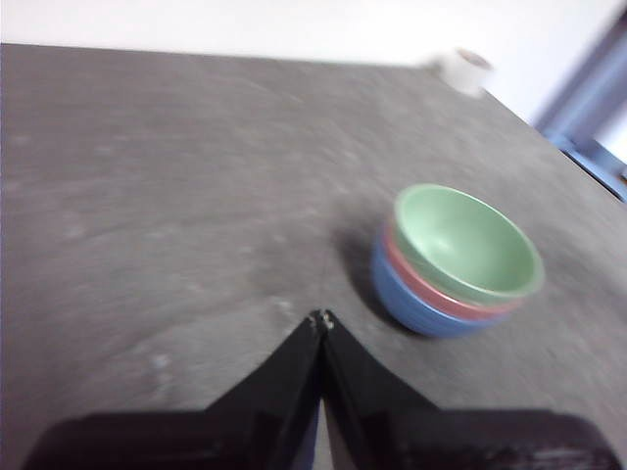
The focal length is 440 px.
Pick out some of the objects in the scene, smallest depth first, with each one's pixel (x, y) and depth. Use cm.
1. pink bowl: [410, 277]; 39.8 cm
2. blue bowl: [395, 295]; 42.4 cm
3. green bowl: [462, 246]; 50.5 cm

